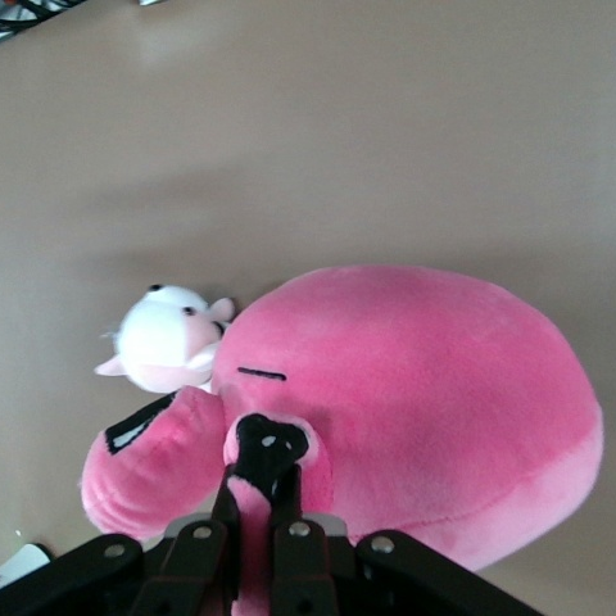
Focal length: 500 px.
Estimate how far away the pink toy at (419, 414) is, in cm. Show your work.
True span: about 16.1 cm
Edge pixels: (179, 393), (601, 431)
Apparent span = sqrt((601 - 179)^2 + (431 - 393)^2) = 424 px
Distance from the camera = focal length * true span / apparent span = 500 * 16.1 / 424 = 19.0 cm
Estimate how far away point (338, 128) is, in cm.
51.1
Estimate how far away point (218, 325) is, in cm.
55.6
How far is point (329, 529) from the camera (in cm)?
12.5
